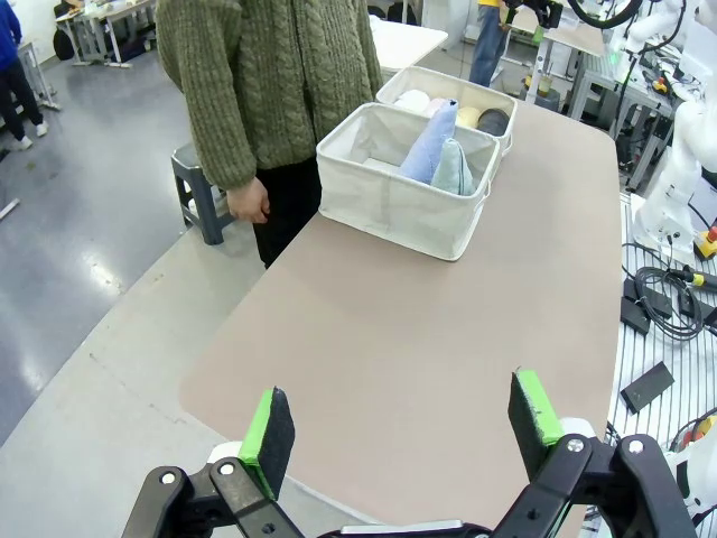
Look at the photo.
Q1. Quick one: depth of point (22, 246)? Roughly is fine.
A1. 1.9 m

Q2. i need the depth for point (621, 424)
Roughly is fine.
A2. 0.6 m

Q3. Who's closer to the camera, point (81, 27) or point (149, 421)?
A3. point (149, 421)

